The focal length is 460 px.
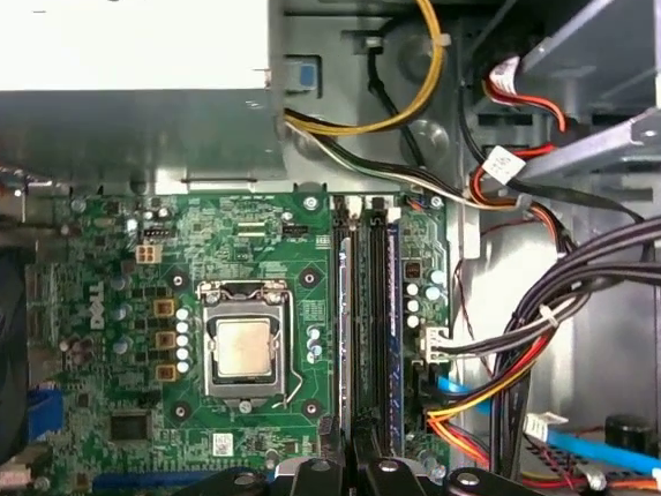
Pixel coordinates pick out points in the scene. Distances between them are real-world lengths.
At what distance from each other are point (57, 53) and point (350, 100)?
0.184 metres

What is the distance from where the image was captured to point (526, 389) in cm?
21.6

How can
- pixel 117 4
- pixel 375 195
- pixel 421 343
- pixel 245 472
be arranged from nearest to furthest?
pixel 245 472 < pixel 117 4 < pixel 421 343 < pixel 375 195

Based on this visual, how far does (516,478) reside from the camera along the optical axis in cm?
20.6

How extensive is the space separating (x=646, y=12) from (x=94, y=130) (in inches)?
7.81

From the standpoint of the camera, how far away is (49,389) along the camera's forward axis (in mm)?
250

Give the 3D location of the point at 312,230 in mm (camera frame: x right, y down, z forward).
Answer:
(-11, -10, 264)

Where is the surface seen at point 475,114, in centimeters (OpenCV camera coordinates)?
(8.7, -8.0, 27.7)

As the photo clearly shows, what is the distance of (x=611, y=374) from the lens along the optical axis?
29.3 centimetres

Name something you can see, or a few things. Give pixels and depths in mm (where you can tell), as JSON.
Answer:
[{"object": "held ram", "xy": [347, 318]}, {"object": "processor socket", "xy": [241, 348], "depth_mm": 254}]

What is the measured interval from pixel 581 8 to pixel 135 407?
28.5 centimetres

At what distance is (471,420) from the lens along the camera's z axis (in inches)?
10.60

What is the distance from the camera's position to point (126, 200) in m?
0.258

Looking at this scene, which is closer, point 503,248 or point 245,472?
point 245,472

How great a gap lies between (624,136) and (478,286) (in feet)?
0.509

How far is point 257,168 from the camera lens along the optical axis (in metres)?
0.238

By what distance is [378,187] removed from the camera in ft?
0.899

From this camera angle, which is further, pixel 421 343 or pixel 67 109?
pixel 421 343
